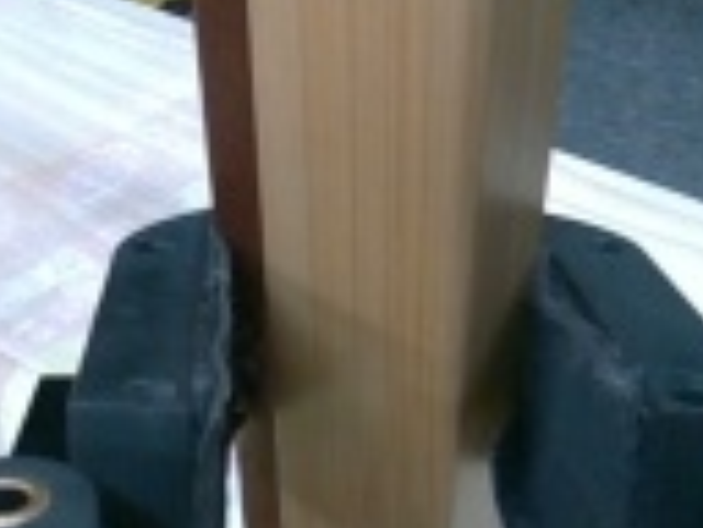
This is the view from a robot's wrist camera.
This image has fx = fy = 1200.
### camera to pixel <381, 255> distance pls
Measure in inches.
Its depth is about 3.3 inches.

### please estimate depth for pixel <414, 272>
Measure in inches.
Depth: 3.3 inches.

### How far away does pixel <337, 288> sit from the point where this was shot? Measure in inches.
Around 3.5 inches.

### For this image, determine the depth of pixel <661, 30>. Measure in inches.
It's 58.3 inches away.

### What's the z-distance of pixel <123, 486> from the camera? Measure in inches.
Roughly 2.8 inches from the viewpoint.

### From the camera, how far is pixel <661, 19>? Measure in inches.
It's roughly 58.9 inches from the lens.

